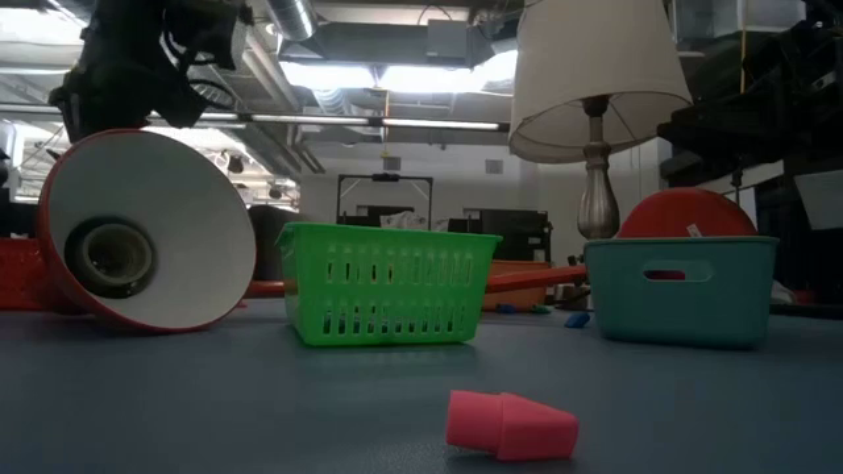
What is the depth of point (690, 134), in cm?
41.0
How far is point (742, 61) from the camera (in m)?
0.418
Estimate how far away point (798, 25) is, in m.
0.366
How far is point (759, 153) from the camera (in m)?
0.407
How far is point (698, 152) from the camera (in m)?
0.411
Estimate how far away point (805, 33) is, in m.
0.357
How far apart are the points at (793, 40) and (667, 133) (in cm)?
11.8
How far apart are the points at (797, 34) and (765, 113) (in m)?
0.078
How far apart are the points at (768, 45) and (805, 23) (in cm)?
2.7
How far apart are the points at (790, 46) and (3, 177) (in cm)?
73.6
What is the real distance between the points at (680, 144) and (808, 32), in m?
0.122
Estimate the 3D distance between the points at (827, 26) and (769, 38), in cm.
3.7
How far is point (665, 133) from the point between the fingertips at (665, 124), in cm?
1.4
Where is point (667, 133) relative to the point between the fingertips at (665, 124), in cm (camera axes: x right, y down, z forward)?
0.8, 0.6, 1.1
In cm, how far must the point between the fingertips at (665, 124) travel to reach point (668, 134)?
1.6
